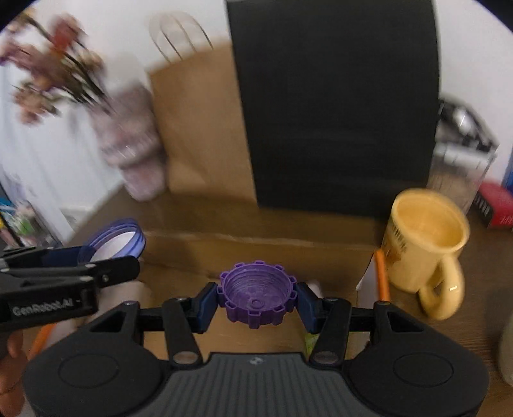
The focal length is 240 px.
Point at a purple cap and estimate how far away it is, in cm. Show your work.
Location: (256, 297)
Opposite edges: (218, 299), (295, 290)
Span in the image = √((295 - 218)² + (299 - 290)²) = 78 px
Real span ≈ 4.3 cm
Distance from the camera = focal length × real span / span in the image = 240 × 4.3 / 78 = 13.2 cm
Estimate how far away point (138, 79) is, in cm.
37.6
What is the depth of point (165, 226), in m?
0.390
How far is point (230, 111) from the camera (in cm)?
31.9
